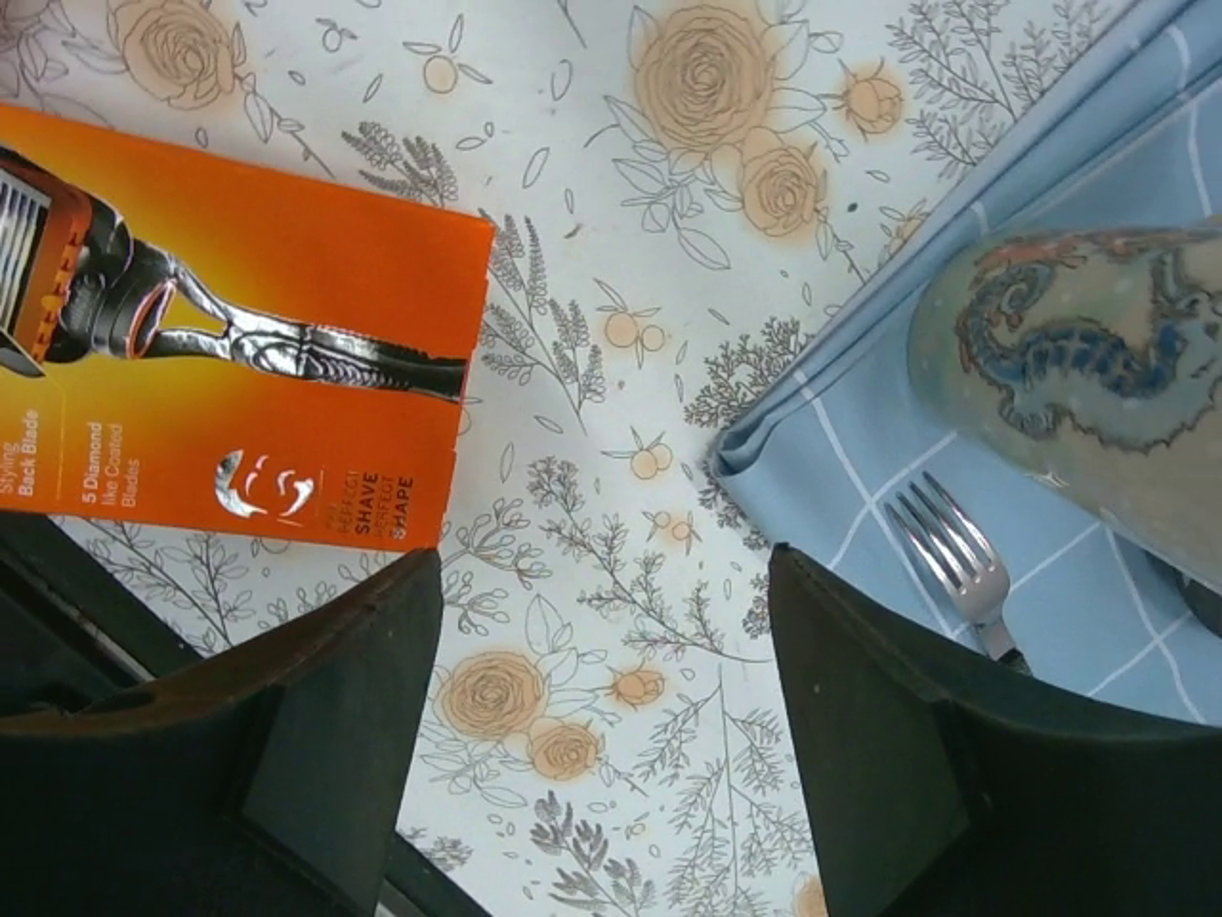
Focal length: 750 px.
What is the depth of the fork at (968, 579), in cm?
28.8
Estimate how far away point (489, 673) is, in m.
0.275
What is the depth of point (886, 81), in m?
0.234
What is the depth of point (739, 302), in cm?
24.8
